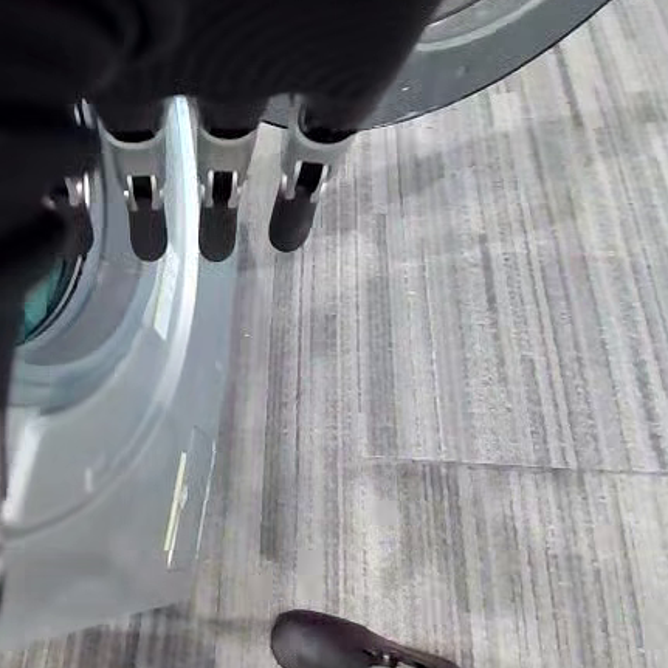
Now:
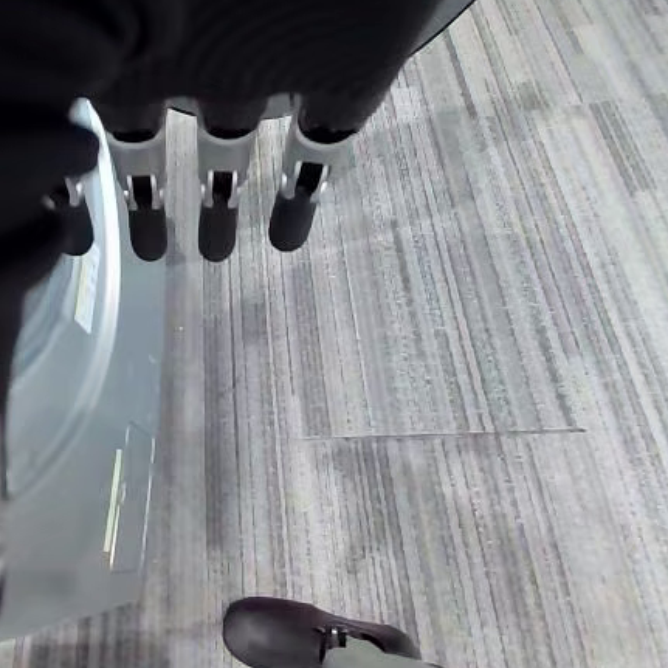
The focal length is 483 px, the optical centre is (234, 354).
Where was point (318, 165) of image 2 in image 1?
on the gripper
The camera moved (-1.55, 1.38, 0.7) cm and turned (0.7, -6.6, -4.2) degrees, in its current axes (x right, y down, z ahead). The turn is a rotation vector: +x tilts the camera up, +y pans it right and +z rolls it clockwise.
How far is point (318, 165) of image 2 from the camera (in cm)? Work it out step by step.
In image 1: it moves with the camera, so can't triangulate
Estimated depth ≈ 15.2 cm
